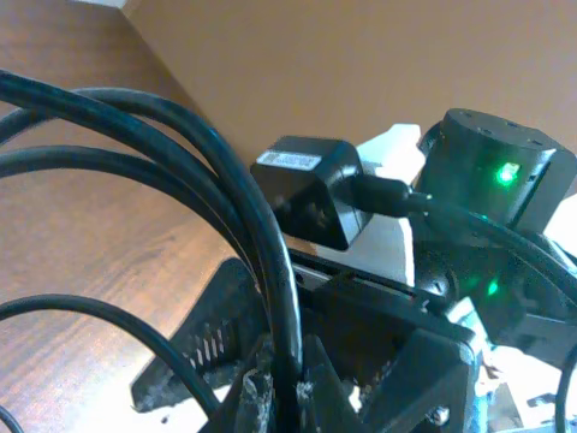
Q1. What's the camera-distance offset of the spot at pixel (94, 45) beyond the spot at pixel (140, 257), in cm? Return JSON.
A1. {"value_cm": 17.8}

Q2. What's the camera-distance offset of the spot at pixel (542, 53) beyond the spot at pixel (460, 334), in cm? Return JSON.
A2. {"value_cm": 55.3}

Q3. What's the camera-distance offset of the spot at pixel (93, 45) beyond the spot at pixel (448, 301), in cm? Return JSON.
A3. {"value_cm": 50.4}

